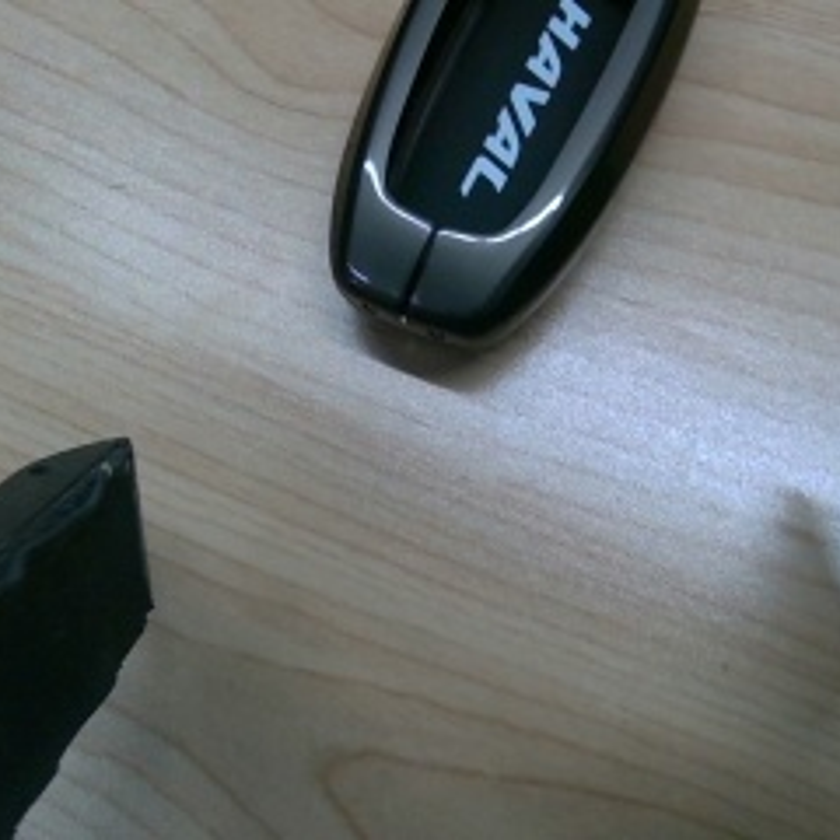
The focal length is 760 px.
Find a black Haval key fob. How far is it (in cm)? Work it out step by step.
Pixel: (519, 82)
Endpoints: (373, 88), (611, 190)
Size in the image = √((611 − 373)² + (190 − 88)²) = 259 px
Physical size ≈ 3.7 cm
Distance from the camera = focal length × physical size / size in the image = 760 × 3.7 / 259 = 10.9 cm
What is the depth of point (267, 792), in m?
0.104
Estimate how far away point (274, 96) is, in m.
0.131
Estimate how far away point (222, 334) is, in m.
0.121
